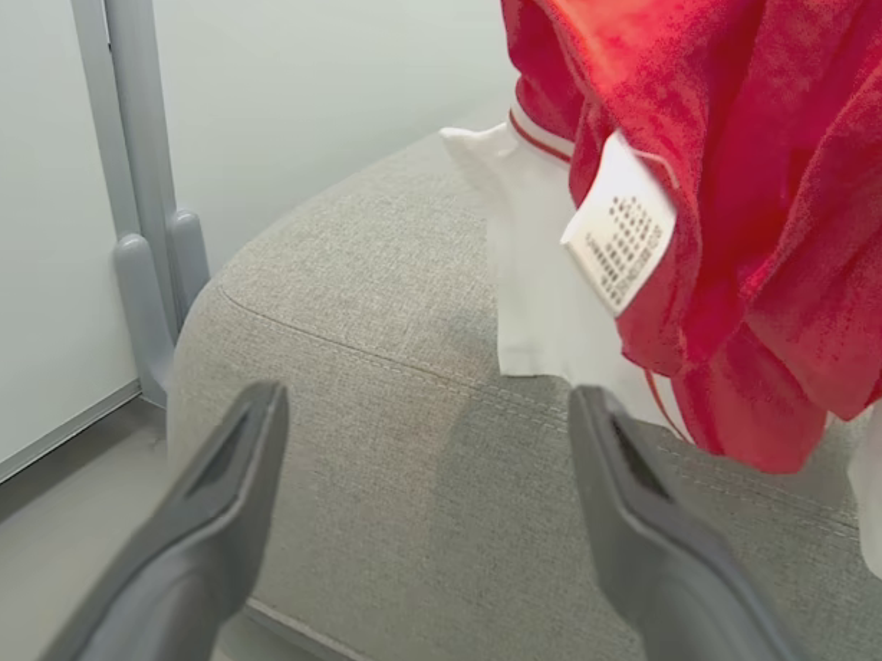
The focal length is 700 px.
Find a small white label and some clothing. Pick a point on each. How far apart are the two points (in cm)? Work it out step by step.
Small white label: pixel (619, 230), depth ≈ 15.3 cm
Clothing: pixel (831, 33), depth ≈ 14.4 cm
Gap across the image ≈ 5.8 cm
Depth gap = 15.3 - 14.4 = 0.9 cm
Total distance = sqrt(gap across the image^2 + depth gap^2) = sqrt(5.8^2 + 0.9^2) = 5.9 cm
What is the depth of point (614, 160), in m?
0.15
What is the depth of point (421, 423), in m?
0.36
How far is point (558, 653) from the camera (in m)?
0.36
